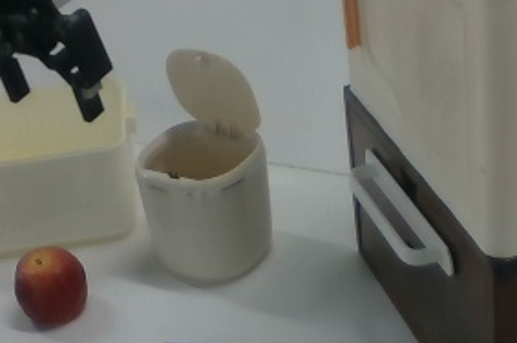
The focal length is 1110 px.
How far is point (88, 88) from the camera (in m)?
0.926
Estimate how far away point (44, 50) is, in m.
0.909
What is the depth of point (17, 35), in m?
0.906
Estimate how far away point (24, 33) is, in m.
0.905
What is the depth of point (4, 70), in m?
0.979
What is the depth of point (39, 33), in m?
0.902
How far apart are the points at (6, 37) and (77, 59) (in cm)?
7.9
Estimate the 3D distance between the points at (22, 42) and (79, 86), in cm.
5.8
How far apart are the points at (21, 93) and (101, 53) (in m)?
0.131
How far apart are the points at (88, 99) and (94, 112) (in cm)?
1.3
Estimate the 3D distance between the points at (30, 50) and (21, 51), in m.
0.025
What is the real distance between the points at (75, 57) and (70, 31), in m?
0.024
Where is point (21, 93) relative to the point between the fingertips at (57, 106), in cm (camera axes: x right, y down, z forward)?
-3.7, -1.4, 2.1
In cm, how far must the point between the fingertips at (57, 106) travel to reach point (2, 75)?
5.5
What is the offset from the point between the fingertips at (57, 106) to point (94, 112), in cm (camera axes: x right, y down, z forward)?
3.8, 0.9, -4.1
